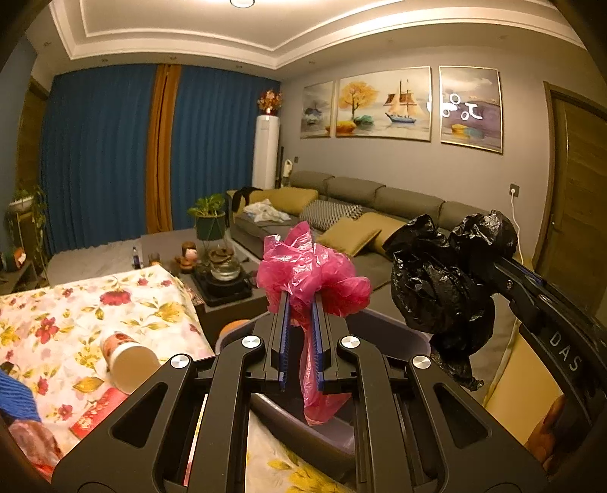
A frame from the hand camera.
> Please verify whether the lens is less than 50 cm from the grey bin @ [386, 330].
yes
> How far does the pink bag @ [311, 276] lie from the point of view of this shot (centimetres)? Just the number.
12.4
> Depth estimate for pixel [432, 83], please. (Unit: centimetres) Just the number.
143.5
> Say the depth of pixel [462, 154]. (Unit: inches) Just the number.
55.8
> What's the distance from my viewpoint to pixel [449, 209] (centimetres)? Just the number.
147.7
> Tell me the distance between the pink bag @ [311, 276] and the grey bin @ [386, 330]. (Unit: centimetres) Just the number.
24.4
